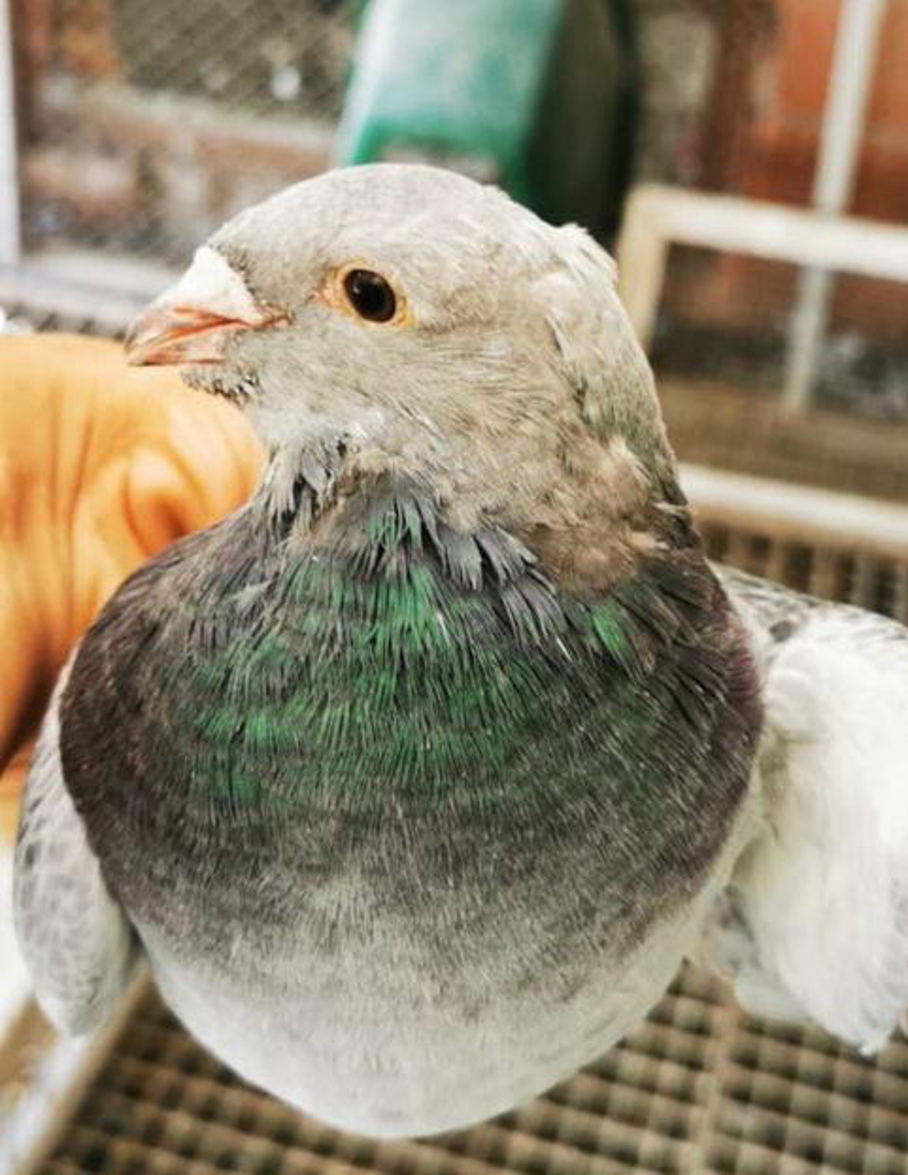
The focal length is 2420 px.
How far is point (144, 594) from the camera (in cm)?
31.1
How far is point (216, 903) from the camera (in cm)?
30.1
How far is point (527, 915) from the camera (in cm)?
29.7
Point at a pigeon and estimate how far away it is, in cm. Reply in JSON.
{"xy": [431, 686], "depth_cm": 28.8}
